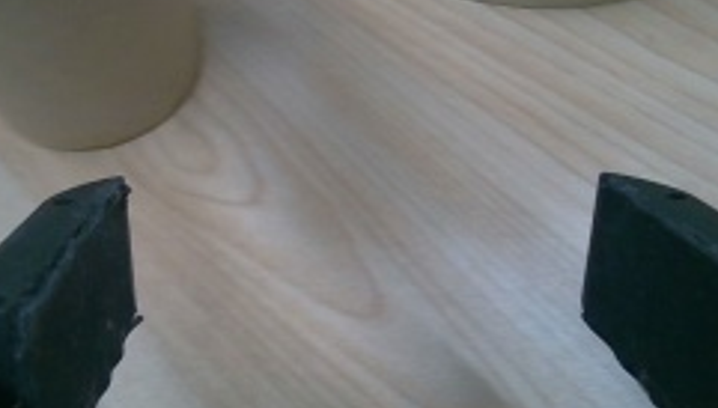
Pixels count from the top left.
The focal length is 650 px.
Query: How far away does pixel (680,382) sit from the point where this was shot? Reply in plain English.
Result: The scene depth at pixel (680,382) is 7.7 cm.
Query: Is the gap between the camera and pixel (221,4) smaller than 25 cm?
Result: Yes.
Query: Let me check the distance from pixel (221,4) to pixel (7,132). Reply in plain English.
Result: The distance of pixel (221,4) from pixel (7,132) is about 6.5 cm.
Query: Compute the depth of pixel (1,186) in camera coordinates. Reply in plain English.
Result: Measured from the camera, pixel (1,186) is 14.3 cm away.
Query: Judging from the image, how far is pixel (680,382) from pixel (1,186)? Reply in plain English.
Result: The actual distance between pixel (680,382) and pixel (1,186) is close to 13.8 cm.
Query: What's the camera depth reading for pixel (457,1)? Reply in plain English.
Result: The camera is separated from pixel (457,1) by 17.5 cm.
